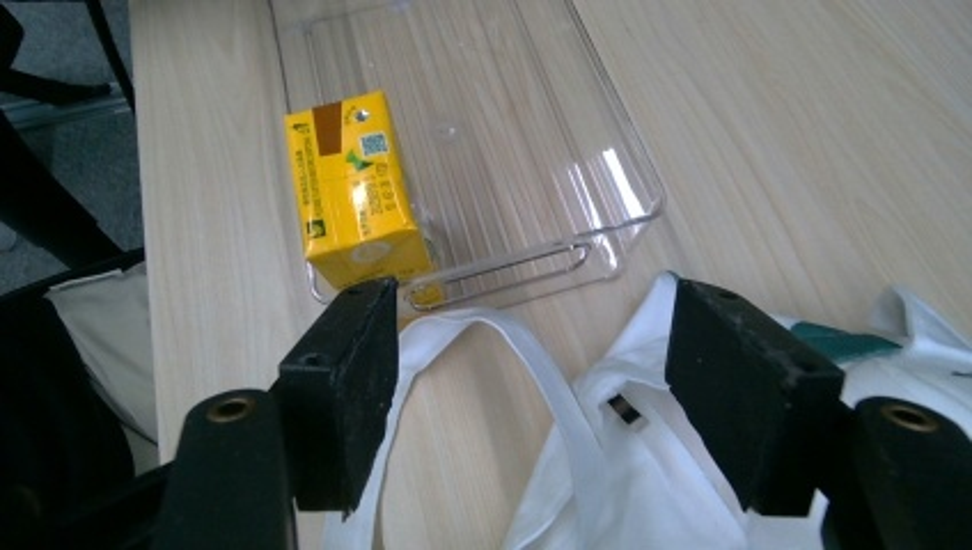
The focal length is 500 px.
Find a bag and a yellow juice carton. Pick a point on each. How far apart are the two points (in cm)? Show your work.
Bag: at (629, 489), depth ≈ 22.4 cm
Yellow juice carton: at (358, 228), depth ≈ 17.4 cm
Gap across the image ≈ 15.7 cm
Depth gap = 22.4 - 17.4 = 5.0 cm
Straight-line distance = √(gap across the image² + depth gap²) = √(15.7² + 5.0²) = 16.5 cm
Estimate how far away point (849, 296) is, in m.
0.275
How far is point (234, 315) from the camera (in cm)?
28.5
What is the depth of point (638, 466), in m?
0.231
